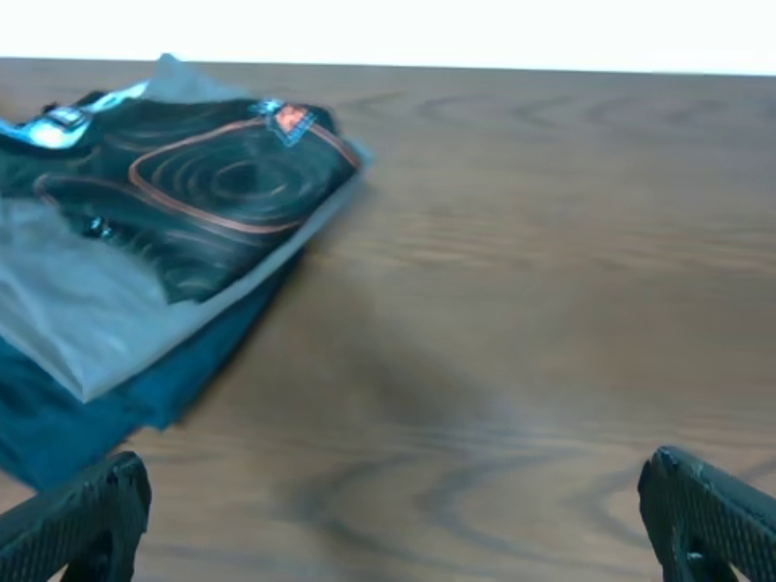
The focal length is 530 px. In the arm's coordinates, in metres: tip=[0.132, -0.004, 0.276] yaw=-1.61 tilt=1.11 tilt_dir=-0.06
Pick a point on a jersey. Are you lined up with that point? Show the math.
Jersey: at (199, 178)
Where the gripper would land, going straight down: below the picture
Offset right in the picture ≈ -0.133 m
Offset up in the picture ≈ 0.258 m
Picture right, in the arm's axes = (cos(yaw), sin(yaw)) = (cos(-1.61), sin(-1.61)) = (-0.039, -0.999)
Picture up, in the arm's axes = (-sin(yaw), cos(yaw)) = (0.999, -0.039)
Move = offset right * picture right + offset up * picture up = -0.133 * (-0.039, -0.999) + 0.258 * (0.999, -0.039) = (0.263, 0.123) m
New position = tip + move = (0.132, -0.004) + (0.263, 0.123) = (0.395, 0.119) m
Length of the move = sqrt(0.263^2 + 0.123^2) = 0.290 m
Lined up (within 0.02 m)? 0.290 >= 0.02, so no
